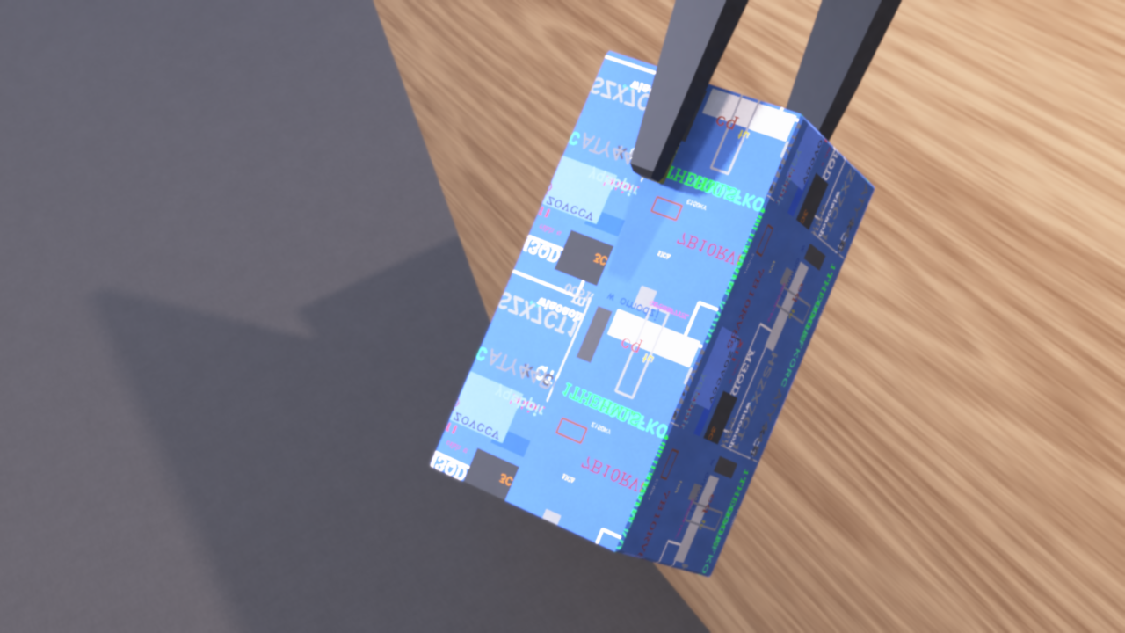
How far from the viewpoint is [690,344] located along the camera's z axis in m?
0.52

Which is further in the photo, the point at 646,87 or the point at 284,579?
the point at 284,579

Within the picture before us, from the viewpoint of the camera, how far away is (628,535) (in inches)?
20.50

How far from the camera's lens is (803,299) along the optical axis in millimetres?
567

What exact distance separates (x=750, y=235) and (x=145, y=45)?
3.63 m

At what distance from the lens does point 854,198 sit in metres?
0.57

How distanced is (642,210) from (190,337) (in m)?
2.43

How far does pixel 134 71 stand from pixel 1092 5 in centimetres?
328.8

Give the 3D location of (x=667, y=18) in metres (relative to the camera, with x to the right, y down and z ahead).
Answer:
(0.068, -0.193, 1.299)

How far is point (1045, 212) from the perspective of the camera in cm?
91.7

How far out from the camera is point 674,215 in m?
0.53

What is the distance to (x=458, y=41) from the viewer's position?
1.91m

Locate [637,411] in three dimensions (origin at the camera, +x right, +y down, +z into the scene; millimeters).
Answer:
(20, 25, 524)

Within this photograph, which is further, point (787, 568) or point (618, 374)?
point (787, 568)

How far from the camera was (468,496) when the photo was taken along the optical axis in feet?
7.75

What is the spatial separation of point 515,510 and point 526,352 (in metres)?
1.78

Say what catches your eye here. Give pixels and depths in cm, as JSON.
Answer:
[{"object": "box", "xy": [656, 323], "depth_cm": 52.7}]
